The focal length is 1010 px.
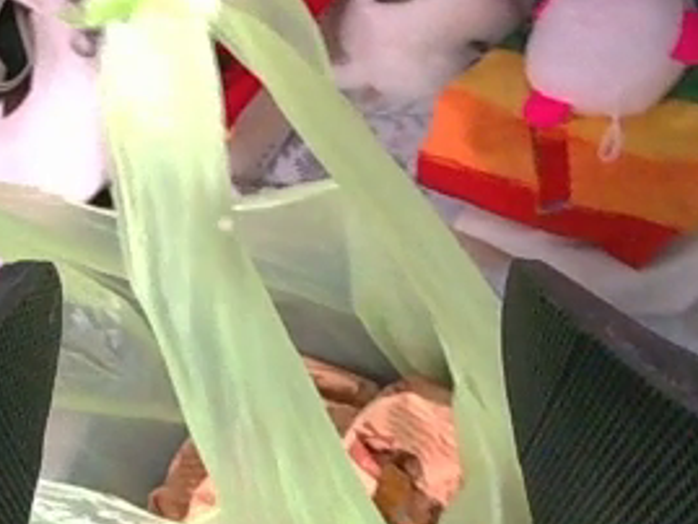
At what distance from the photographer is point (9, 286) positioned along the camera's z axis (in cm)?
12.8

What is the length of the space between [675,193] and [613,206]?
40 mm

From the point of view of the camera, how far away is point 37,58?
0.881 meters

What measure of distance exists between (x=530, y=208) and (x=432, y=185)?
94mm

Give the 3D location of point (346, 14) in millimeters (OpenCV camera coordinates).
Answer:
(-2, -213, 852)

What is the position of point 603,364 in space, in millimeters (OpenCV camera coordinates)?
(25, 10, 104)

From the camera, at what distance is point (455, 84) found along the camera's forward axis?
79.8 cm

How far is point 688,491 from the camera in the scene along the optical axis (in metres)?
0.084

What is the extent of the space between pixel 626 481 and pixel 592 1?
65.6 centimetres

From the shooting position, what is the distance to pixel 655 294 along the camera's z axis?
669 millimetres

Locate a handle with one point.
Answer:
[198, 219]

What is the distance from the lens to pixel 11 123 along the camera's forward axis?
896 millimetres

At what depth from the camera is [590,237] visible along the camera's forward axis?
2.262ft

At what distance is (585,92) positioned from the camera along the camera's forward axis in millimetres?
719
